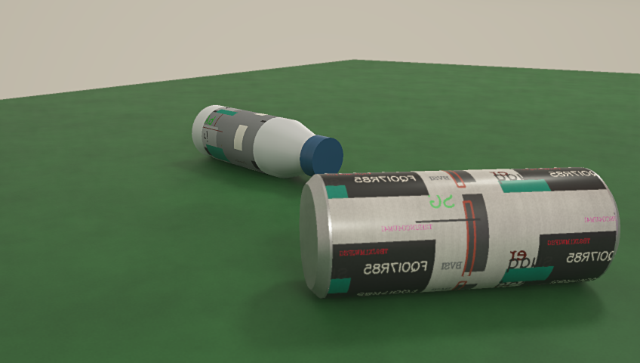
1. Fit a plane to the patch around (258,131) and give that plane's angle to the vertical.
approximately 38°
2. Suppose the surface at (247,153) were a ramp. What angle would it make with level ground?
approximately 80°
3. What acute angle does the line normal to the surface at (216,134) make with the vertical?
approximately 78°
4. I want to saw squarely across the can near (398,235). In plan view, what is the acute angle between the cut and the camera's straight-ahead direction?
approximately 11°
